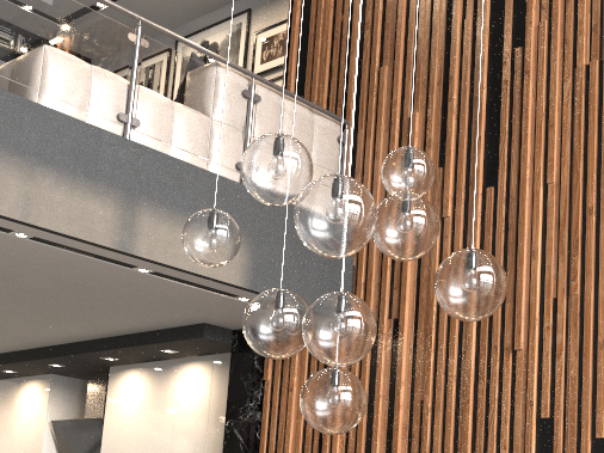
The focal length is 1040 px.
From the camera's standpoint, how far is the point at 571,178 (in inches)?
226

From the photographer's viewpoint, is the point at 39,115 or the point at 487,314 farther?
the point at 39,115

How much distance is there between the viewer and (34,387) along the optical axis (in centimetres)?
927

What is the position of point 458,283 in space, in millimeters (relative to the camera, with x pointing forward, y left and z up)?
(3274, -495, -181)

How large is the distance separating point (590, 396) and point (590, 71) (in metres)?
1.82

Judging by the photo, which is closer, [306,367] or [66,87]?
[66,87]

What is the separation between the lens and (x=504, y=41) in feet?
20.8

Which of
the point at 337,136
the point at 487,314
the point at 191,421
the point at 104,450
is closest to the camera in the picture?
the point at 487,314

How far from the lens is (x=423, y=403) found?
6.05 meters

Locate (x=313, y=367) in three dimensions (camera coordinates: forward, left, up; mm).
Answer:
(6766, -73, -918)

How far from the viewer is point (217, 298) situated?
6.35 metres

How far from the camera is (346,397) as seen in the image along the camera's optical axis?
11.6 feet

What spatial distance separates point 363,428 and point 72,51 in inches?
106

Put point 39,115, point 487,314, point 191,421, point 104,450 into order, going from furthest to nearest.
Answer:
point 104,450 → point 191,421 → point 39,115 → point 487,314

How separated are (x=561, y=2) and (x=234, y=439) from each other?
3429mm

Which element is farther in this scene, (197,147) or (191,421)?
(191,421)

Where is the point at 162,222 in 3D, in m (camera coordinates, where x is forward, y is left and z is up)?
(5.71, 0.74, 0.01)

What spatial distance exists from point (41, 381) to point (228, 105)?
4.01 m

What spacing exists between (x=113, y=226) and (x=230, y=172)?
1007mm

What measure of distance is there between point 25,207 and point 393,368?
238 cm

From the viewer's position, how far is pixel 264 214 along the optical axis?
6.25 metres

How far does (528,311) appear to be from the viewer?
224 inches

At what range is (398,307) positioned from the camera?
6.38 metres
